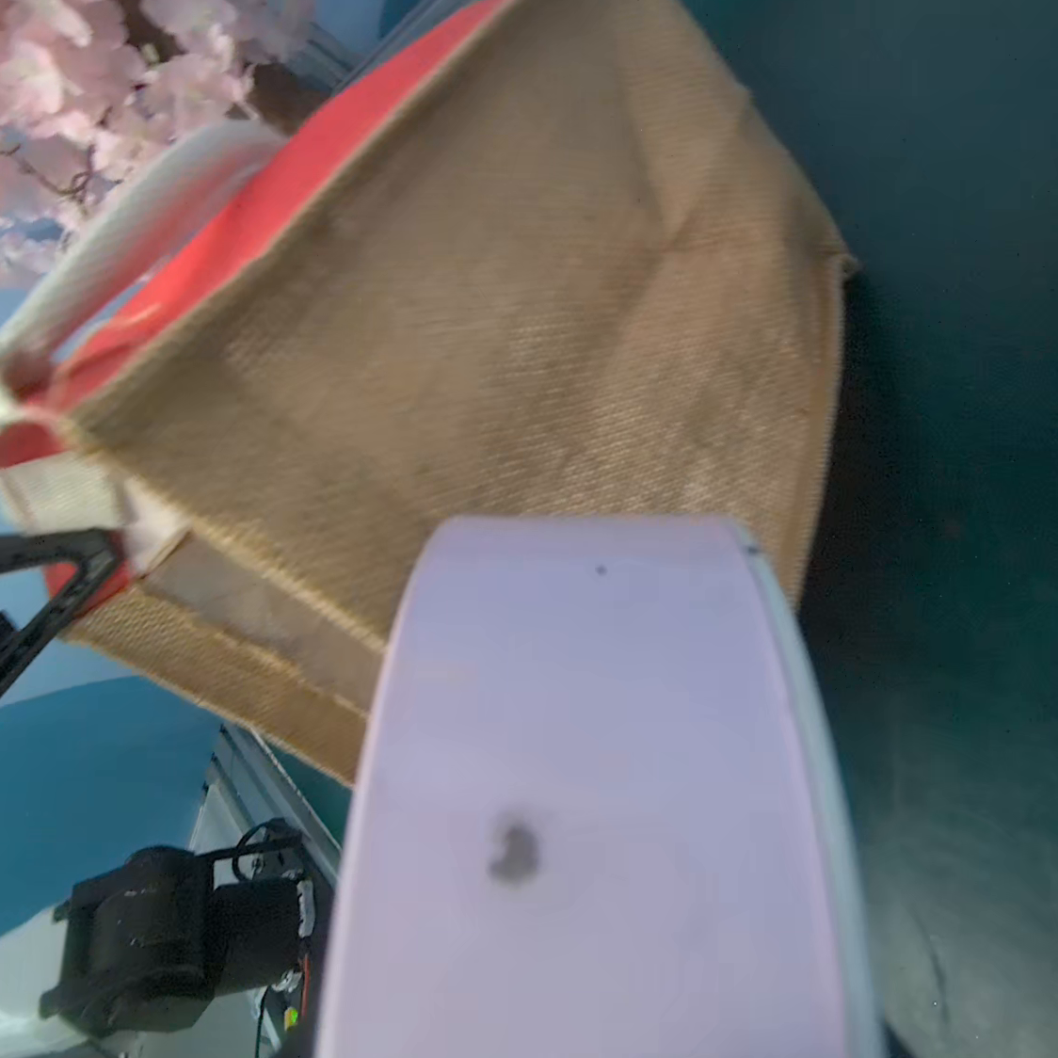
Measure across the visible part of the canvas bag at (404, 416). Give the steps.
Physical size ~ 32.3 cm
Opposite edges: (128, 567), (813, 193)
Apparent size = sqrt((813 - 128)**2 + (567 - 193)**2) = 780 px
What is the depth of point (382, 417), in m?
0.151
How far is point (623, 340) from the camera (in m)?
0.201
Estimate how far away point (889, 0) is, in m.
0.331
